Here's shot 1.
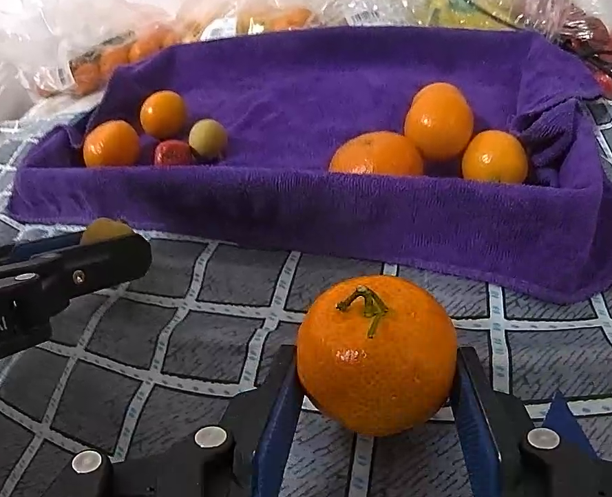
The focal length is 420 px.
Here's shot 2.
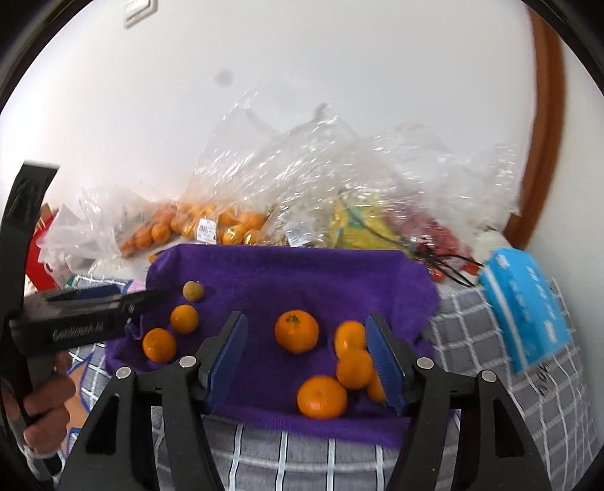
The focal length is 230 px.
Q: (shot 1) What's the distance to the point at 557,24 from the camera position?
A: 10.2 inches.
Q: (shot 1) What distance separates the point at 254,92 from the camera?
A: It's 12.5 inches away.
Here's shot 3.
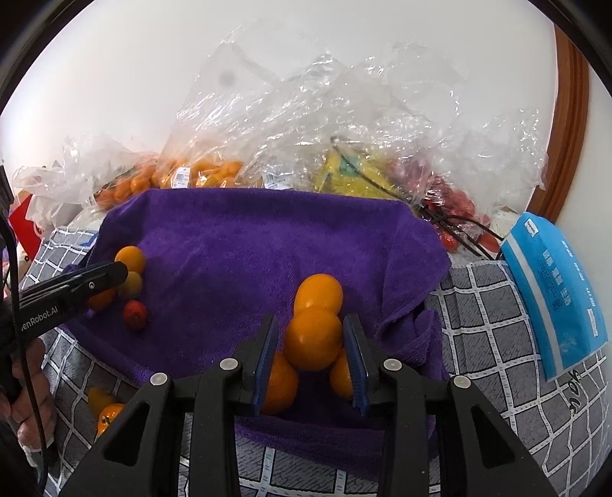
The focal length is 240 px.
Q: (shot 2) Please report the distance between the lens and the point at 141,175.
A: 15.7 inches.
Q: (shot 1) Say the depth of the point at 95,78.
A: Roughly 17.4 inches from the viewpoint.
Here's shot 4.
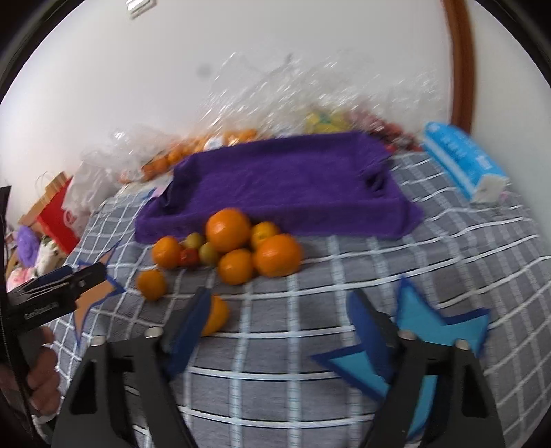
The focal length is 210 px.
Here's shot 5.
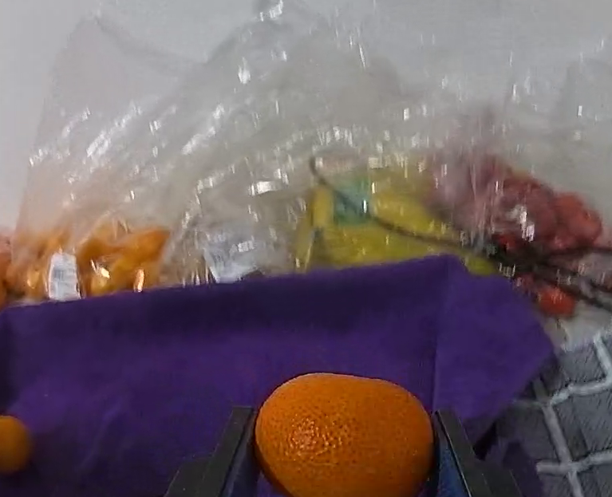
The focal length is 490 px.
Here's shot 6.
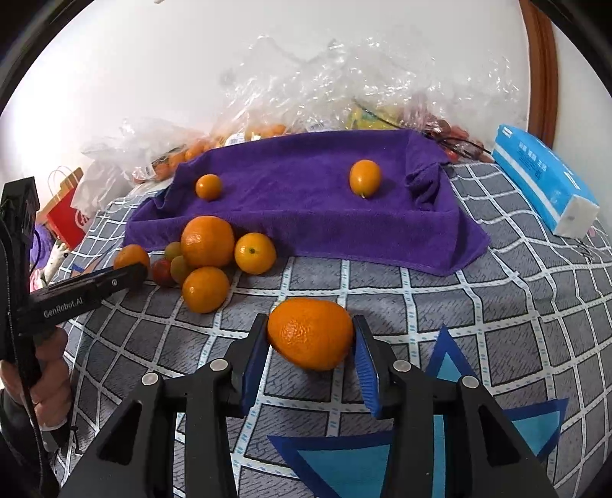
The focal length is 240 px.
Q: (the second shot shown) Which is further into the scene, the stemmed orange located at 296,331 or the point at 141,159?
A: My answer is the point at 141,159.
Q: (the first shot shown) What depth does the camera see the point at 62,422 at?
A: The camera is 5.6 inches from the point at 62,422.
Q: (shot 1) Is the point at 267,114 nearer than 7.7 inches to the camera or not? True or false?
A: false
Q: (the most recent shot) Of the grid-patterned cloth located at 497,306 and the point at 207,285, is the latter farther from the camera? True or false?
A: true
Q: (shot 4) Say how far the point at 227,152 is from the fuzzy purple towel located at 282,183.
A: approx 5.8 inches
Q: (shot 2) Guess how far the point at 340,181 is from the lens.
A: The camera is 11.9 inches from the point at 340,181.
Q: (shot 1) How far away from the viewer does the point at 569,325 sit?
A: 5.1 inches.
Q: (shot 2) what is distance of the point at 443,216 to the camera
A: 12.4 inches.
